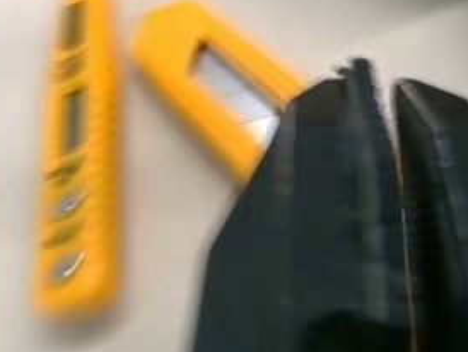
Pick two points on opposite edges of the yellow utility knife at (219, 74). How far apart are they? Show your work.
Physical span ≈ 2.5 cm
Opposite edges: (179, 114), (251, 43)
Span in pixels = sqrt((251 - 179)^2 + (114 - 43)^2) = 101 px
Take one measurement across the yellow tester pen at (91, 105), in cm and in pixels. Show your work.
Physical span ≈ 1.8 cm
Opposite edges: (46, 105), (117, 105)
Span in pixels = 117 - 46 = 71 px
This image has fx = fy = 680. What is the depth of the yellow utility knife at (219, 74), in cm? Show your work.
Distance from the camera = focal length * physical span / span in pixels = 680 * 2.5 / 101 = 16.8 cm
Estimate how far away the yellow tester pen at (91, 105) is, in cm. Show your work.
Distance from the camera = focal length * physical span / span in pixels = 680 * 1.8 / 71 = 17.2 cm
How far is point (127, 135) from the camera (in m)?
0.170
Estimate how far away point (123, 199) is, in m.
0.162
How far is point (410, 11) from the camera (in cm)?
18.0
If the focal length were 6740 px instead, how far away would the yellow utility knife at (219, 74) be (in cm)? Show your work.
Distance from the camera = focal length * physical span / span in pixels = 6740 * 2.5 / 101 = 166.8 cm
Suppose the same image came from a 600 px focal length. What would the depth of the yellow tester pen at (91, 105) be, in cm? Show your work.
Distance from the camera = focal length * physical span / span in pixels = 600 * 1.8 / 71 = 15.2 cm
